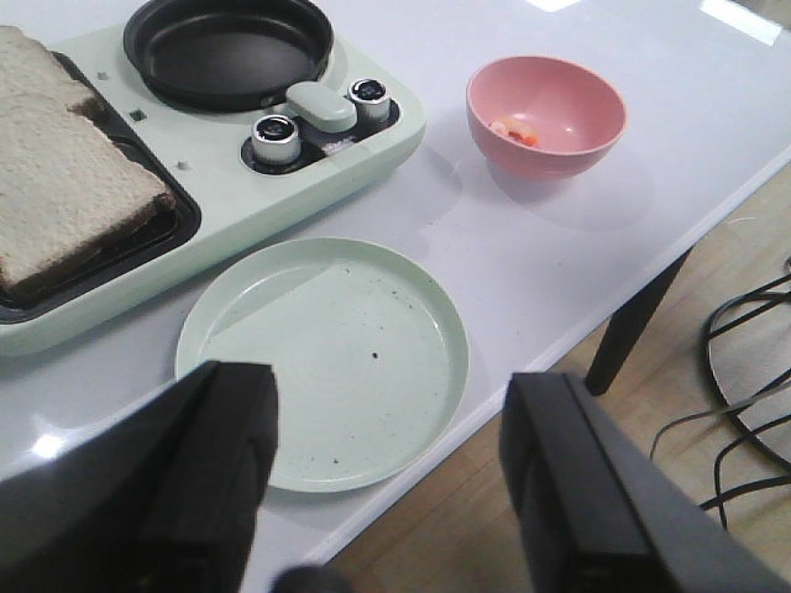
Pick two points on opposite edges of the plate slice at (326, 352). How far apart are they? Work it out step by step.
True size ≈ 17.9 cm
Edges: (245, 258), (416, 456)
Size in pixels = sqrt((416 - 245)^2 + (456 - 258)^2) = 262 px
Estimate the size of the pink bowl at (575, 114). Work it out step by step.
True size ≈ 13.2 cm
Edges: (469, 118), (626, 118)
Size in pixels = 626 - 469 = 157 px
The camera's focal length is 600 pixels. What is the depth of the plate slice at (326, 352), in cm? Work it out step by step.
Distance from the camera = focal length * true size / size in pixels = 600 * 17.9 / 262 = 41.0 cm
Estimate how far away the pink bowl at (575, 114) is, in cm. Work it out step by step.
Distance from the camera = focal length * true size / size in pixels = 600 * 13.2 / 157 = 50.4 cm
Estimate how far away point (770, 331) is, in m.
1.414
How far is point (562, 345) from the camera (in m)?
0.429
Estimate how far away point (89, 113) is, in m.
0.444
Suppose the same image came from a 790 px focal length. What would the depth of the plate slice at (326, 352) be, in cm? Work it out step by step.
Distance from the camera = focal length * true size / size in pixels = 790 * 17.9 / 262 = 54.0 cm
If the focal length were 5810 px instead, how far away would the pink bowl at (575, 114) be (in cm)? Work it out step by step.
Distance from the camera = focal length * true size / size in pixels = 5810 * 13.2 / 157 = 488.5 cm
